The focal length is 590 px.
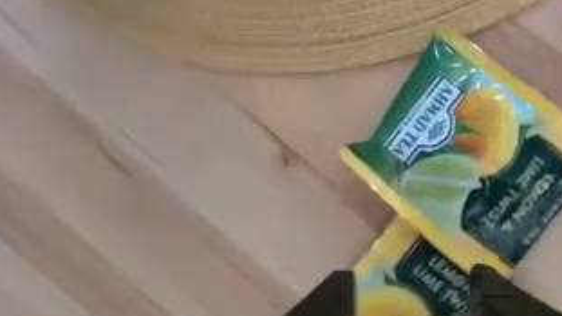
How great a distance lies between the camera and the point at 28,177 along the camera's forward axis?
0.926ft

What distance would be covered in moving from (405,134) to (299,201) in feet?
0.167

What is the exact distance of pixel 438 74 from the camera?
218mm

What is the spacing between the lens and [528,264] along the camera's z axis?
0.706 feet

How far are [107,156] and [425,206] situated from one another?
0.138 m

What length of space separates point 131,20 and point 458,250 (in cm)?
16.4

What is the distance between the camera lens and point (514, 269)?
0.709ft

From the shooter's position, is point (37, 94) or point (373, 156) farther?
point (37, 94)

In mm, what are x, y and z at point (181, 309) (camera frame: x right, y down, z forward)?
(-42, 66, 259)

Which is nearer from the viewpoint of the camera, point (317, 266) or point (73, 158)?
point (317, 266)

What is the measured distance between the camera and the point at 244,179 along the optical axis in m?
0.247

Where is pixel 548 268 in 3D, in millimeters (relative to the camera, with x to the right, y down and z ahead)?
(102, 42, 212)

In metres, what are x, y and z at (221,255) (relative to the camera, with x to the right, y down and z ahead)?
(-0.024, 0.041, 0.251)

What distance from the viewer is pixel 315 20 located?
0.770 ft

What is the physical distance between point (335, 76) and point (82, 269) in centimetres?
14.3

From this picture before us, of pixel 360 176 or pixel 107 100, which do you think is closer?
pixel 360 176

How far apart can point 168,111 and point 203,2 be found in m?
0.046

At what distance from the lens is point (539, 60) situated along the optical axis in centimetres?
21.1

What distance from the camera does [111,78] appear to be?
26.5 cm

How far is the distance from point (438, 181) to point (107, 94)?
145 mm

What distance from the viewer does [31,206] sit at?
28.2 centimetres
